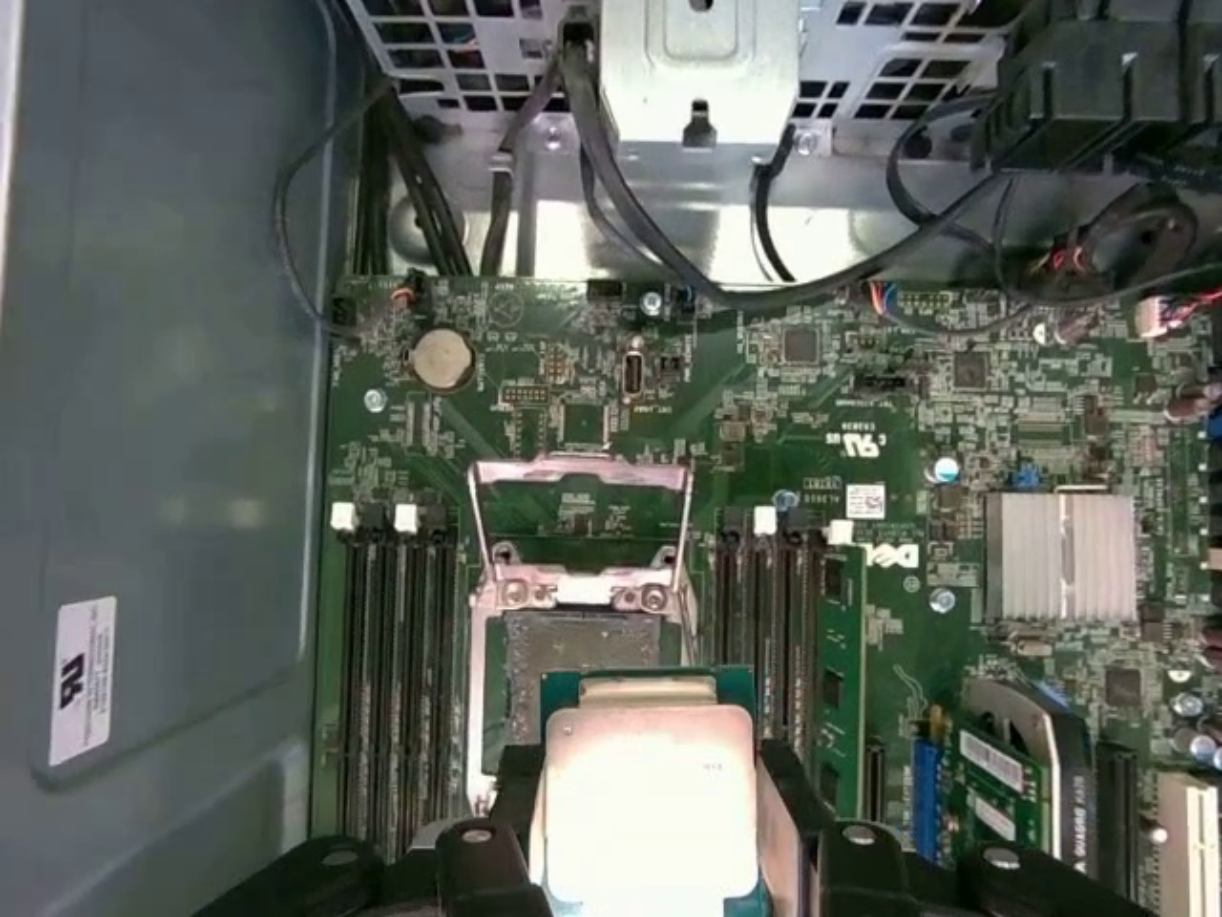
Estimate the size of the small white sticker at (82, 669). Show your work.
True span ~ 2.9 cm
Edge pixels: (79, 753), (86, 602)
Apparent span = sqrt((86 - 79)**2 + (753 - 602)**2) = 151 px
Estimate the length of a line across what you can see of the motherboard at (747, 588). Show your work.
True span ~ 29.9 cm
Edge pixels: (322, 562), (1206, 616)
Apparent span = sqrt((1206 - 322)**2 + (616 - 562)**2) = 886 px
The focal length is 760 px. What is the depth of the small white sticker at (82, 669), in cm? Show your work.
Depth = focal length * true span / apparent span = 760 * 2.9 / 151 = 14.6 cm
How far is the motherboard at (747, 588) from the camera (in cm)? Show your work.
Depth = focal length * true span / apparent span = 760 * 29.9 / 886 = 25.6 cm
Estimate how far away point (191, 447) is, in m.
0.18
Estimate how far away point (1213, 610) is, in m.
0.25
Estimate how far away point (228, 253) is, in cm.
19.8
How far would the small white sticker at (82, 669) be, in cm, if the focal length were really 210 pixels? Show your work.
Depth = focal length * true span / apparent span = 210 * 2.9 / 151 = 4.0 cm
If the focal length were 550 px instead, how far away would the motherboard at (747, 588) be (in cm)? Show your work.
Depth = focal length * true span / apparent span = 550 * 29.9 / 886 = 18.6 cm
